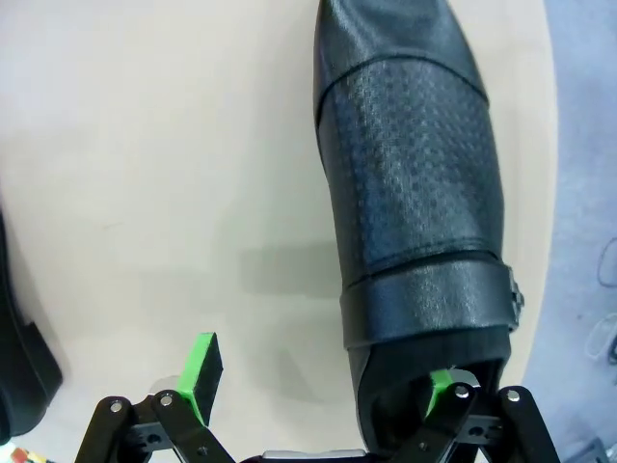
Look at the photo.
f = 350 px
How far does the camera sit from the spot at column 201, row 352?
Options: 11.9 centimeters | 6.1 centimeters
11.9 centimeters

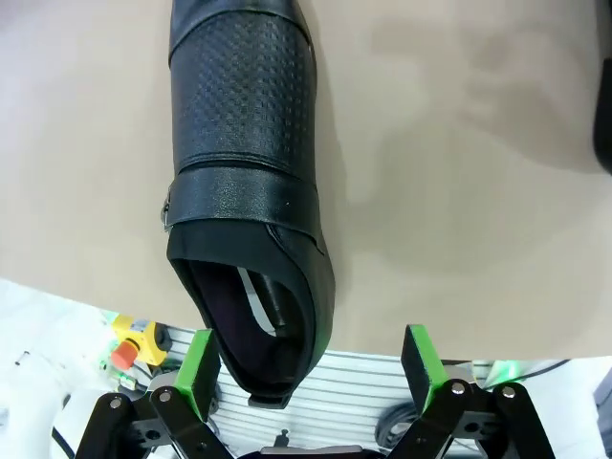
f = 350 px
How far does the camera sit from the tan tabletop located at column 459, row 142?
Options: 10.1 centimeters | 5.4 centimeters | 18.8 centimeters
18.8 centimeters

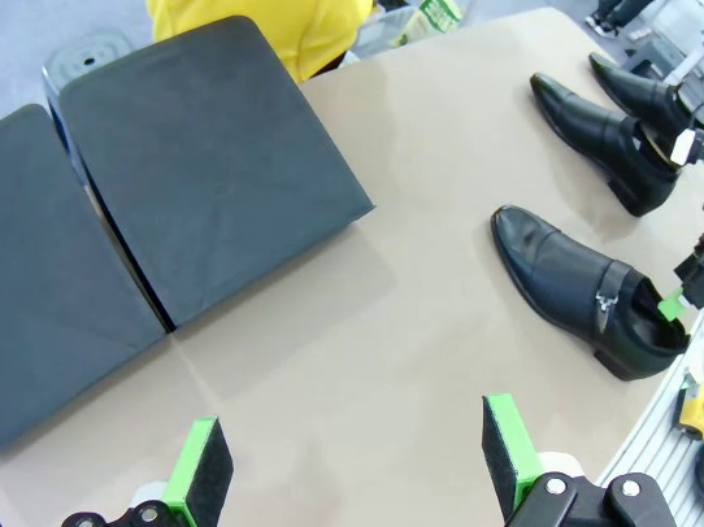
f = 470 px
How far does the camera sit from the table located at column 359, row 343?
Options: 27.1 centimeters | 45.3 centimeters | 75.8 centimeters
45.3 centimeters

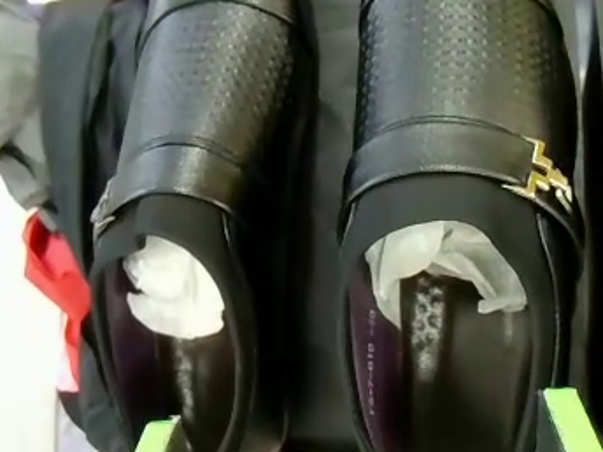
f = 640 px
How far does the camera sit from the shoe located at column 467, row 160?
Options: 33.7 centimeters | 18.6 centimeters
18.6 centimeters

